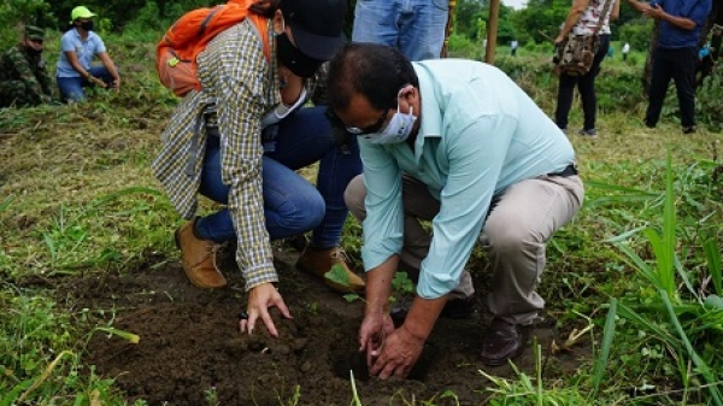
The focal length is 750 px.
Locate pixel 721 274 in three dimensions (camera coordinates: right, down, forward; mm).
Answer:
(1120, 221, 2326)

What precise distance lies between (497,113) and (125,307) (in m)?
1.53

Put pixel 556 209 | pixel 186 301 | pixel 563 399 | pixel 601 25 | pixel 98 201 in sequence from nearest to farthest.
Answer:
1. pixel 563 399
2. pixel 556 209
3. pixel 186 301
4. pixel 98 201
5. pixel 601 25

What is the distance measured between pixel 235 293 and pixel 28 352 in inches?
32.0

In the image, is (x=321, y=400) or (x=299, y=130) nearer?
(x=321, y=400)

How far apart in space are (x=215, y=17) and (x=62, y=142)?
3314mm

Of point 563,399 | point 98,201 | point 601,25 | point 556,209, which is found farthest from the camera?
point 601,25

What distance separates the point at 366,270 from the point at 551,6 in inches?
885

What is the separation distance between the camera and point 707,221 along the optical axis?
2.98m

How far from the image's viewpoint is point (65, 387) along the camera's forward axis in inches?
85.6

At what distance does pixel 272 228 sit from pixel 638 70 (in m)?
8.13

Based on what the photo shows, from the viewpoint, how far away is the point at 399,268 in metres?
2.89

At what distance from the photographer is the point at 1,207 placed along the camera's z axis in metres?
3.28

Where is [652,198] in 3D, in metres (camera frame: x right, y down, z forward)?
(1.26, -0.02, 3.22)

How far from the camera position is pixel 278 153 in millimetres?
2965

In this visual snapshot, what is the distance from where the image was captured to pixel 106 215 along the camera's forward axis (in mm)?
3664

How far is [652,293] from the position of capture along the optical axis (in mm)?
2367

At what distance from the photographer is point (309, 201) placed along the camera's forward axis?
2656 mm

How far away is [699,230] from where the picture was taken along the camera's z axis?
2.77 meters

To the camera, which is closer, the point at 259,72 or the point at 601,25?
the point at 259,72

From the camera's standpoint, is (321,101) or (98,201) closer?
(321,101)

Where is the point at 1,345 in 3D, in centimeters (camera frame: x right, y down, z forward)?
(-110, 44, 229)

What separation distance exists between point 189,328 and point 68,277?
2.57 ft
